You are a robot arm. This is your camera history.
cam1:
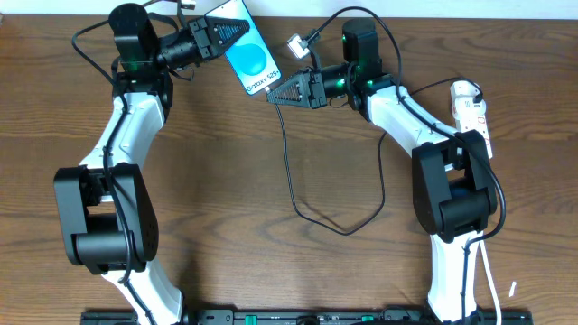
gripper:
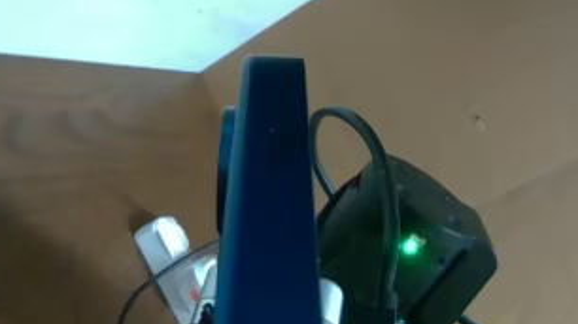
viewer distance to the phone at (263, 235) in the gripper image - 8.2 cm
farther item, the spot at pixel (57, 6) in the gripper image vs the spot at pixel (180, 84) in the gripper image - the spot at pixel (180, 84) in the gripper image
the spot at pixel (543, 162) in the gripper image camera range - 91.0 cm
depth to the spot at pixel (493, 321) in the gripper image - 94.7 cm
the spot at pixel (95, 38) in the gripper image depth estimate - 67.4 cm
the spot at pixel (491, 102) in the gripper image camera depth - 92.3 cm
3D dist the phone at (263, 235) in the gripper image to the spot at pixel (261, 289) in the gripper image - 0.9 cm
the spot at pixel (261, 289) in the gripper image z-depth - 7.6 cm
